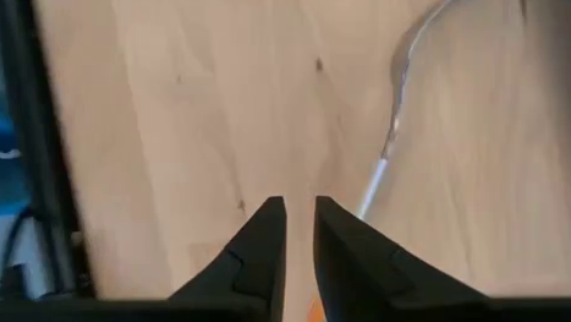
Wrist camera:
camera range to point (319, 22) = 177 mm
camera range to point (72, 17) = 203 mm
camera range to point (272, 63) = 183 mm
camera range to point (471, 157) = 169 mm
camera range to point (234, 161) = 191 mm
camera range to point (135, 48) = 197 mm
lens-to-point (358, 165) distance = 179 mm
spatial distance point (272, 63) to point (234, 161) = 50 mm
